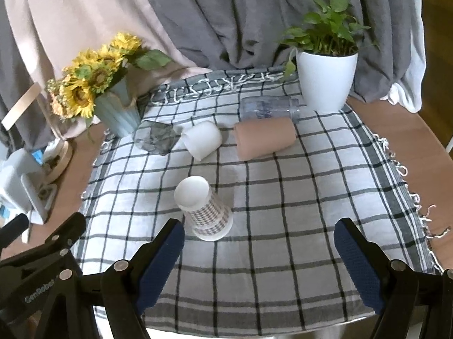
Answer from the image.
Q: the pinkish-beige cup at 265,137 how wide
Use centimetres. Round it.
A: 7 cm
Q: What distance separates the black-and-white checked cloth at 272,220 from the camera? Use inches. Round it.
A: 13 in
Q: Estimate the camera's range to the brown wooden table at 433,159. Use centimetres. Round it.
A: 37 cm
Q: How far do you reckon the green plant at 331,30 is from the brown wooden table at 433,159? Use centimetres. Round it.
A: 35 cm
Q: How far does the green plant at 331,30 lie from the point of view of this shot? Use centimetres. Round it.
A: 35 cm
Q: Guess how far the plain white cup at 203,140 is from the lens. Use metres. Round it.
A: 0.40 m
